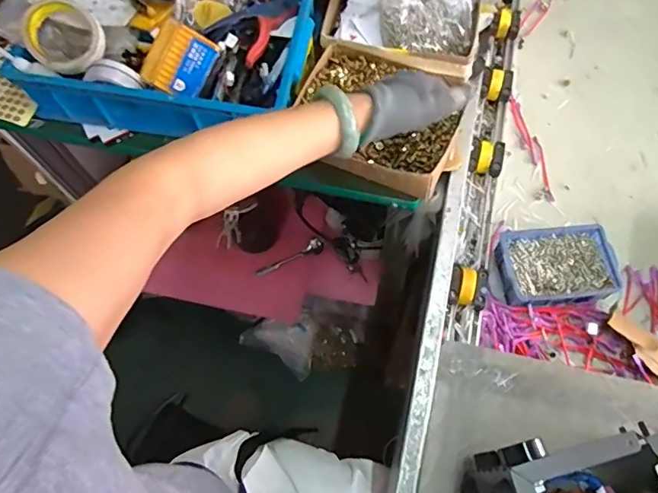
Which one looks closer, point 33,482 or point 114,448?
point 33,482

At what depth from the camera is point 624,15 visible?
0.874 metres

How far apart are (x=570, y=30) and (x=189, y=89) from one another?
2.264ft

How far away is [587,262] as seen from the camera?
25.05 inches

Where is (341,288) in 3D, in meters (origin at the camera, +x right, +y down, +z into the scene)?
(0.027, 0.088, 1.008)

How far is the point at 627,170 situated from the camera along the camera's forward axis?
72.1cm

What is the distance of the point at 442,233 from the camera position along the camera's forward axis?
615 millimetres

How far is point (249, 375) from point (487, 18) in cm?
100.3

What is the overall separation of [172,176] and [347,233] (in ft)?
1.921

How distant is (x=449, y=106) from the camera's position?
50.3 centimetres

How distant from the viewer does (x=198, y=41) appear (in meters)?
0.636

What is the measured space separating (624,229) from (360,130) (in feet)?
1.526

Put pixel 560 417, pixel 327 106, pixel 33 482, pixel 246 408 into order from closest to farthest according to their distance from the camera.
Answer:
pixel 33 482, pixel 327 106, pixel 560 417, pixel 246 408

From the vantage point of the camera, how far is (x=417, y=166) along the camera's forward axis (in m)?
0.610

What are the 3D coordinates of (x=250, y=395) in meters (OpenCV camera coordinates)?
(-0.204, 0.395, 1.287)

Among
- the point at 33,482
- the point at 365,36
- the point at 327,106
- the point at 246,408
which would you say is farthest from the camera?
the point at 246,408

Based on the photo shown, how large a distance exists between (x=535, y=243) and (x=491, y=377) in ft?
0.695

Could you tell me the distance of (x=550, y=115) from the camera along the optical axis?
2.597 feet

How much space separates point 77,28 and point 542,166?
0.704 meters

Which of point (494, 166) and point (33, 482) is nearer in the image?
point (33, 482)

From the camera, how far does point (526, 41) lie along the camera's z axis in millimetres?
861

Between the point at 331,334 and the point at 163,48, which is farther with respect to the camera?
the point at 331,334

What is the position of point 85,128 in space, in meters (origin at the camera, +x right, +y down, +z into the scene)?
(-0.343, -0.167, 0.705)
